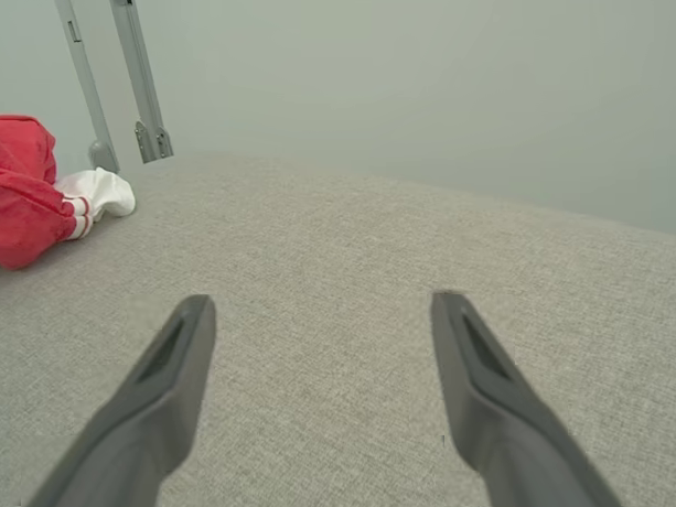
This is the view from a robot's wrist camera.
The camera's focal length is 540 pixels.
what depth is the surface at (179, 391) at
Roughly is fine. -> 83 mm.
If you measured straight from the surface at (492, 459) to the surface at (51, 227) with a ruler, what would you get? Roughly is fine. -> 382 mm.
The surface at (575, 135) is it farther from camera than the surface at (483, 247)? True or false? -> True.
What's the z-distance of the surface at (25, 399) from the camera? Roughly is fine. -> 274 mm.
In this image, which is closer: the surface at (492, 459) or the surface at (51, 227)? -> The surface at (492, 459).
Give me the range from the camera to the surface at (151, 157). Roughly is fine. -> 1179 mm.
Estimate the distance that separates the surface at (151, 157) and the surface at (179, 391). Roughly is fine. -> 1185 mm.
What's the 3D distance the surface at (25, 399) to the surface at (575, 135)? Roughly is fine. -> 645 mm.
